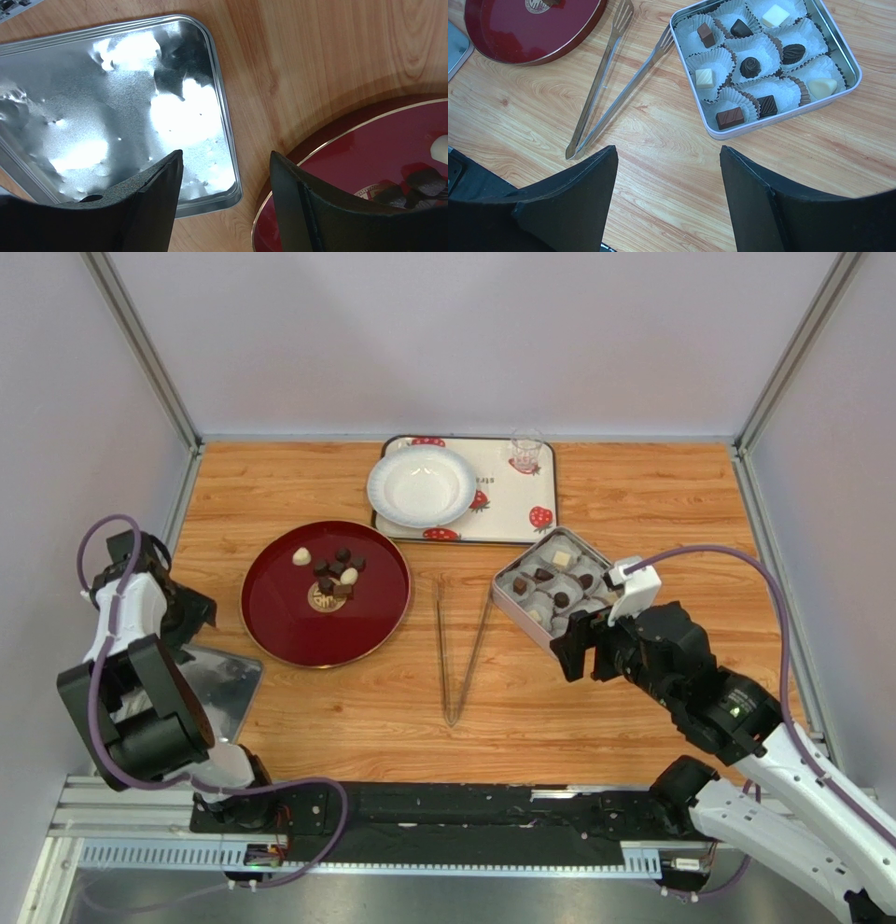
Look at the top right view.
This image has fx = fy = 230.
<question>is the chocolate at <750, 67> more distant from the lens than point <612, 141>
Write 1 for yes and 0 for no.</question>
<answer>0</answer>
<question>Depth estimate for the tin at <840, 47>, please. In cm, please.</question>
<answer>27.0 centimetres</answer>
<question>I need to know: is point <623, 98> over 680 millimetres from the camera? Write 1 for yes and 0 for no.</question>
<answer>0</answer>
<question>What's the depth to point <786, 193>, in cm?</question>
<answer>6.8 centimetres</answer>
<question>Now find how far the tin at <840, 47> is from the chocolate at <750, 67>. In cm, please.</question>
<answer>10.4 centimetres</answer>
